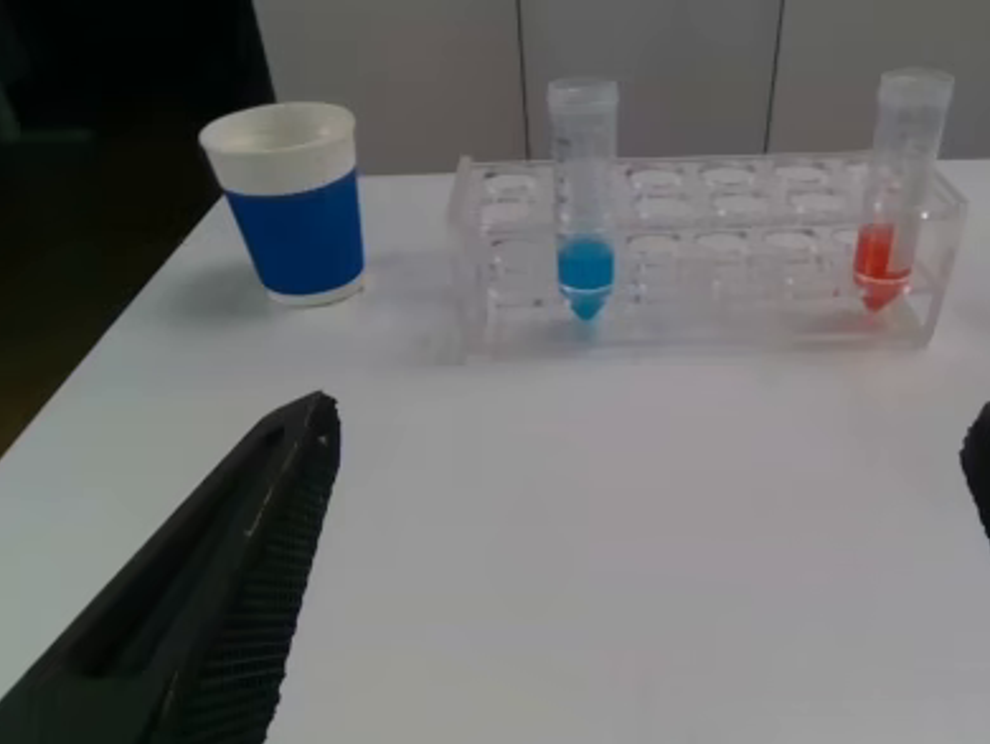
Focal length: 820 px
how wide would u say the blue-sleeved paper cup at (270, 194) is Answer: Roughly 0.063 m.
